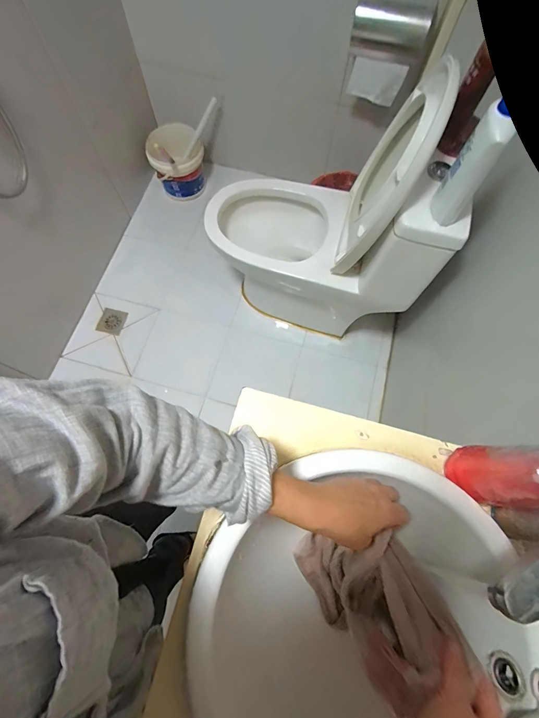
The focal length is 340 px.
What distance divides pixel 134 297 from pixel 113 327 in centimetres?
26.4

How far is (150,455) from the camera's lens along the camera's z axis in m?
0.260

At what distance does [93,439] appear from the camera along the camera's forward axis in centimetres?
22.3

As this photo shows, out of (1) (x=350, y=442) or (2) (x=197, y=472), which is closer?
(2) (x=197, y=472)

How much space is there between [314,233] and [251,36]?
756 mm

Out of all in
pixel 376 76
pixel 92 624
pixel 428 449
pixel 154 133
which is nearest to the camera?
pixel 92 624

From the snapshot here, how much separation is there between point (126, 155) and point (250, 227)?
2.196 ft

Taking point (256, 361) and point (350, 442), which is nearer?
point (350, 442)

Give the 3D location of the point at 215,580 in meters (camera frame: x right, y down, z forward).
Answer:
(-0.059, 0.243, 0.372)

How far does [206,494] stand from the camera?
28.4 centimetres

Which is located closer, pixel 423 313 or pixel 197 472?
pixel 197 472

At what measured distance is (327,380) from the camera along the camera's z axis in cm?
139.6

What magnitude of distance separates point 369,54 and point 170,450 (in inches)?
50.79

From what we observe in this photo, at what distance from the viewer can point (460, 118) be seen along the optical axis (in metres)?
0.695

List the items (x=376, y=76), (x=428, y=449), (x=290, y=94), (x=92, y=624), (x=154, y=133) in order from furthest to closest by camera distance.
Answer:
(x=154, y=133) → (x=290, y=94) → (x=376, y=76) → (x=428, y=449) → (x=92, y=624)

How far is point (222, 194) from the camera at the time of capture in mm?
1122

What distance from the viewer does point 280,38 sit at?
1.209m

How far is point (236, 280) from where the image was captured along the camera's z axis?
145.0cm

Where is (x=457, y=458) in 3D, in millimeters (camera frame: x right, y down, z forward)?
(240, 127, 433)

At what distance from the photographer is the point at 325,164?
145.1cm

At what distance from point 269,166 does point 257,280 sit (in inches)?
24.79

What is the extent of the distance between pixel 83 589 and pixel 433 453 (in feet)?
1.357

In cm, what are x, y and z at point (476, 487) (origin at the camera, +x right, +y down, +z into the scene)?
(24.2, 15.0, 39.6)
